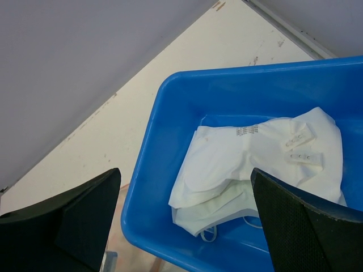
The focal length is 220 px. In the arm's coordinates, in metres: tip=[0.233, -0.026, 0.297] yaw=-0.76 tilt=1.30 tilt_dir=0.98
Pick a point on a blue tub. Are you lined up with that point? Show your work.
Blue tub: pixel (164, 107)
Spot straight below the gripper: (272, 203)
Error right in the image ≈ -0.151 m
Error up in the image ≈ 0.174 m
Image right, in the arm's axes = (cos(yaw), sin(yaw)) = (cos(-0.76), sin(-0.76)) = (0.725, -0.689)
Image up, in the arm's axes = (-sin(yaw), cos(yaw)) = (0.689, 0.725)
Move = error right · image right + error up · image up = -0.151 · (0.725, -0.689) + 0.174 · (0.689, 0.725) = (0.010, 0.230) m
New position = tip + move = (0.233, -0.026) + (0.010, 0.230) = (0.243, 0.204) m
Distance to move = √(0.010² + 0.230²) = 0.230 m
Lined up (within 0.02 m)? 0.230 ≥ 0.02, so no
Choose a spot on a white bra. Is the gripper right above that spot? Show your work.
White bra: pixel (249, 158)
Spot straight below the gripper: (272, 203)
Error right in the image ≈ -0.015 m
Error up in the image ≈ 0.065 m
Image right, in the arm's axes = (cos(yaw), sin(yaw)) = (cos(-0.76), sin(-0.76)) = (0.725, -0.689)
Image up, in the arm's axes = (-sin(yaw), cos(yaw)) = (0.689, 0.725)
Move = error right · image right + error up · image up = -0.015 · (0.725, -0.689) + 0.065 · (0.689, 0.725) = (0.034, 0.057) m
New position = tip + move = (0.233, -0.026) + (0.034, 0.057) = (0.267, 0.031) m
Distance to move = √(0.034² + 0.057²) = 0.066 m
Lined up (within 0.02 m)? 0.066 ≥ 0.02, so no
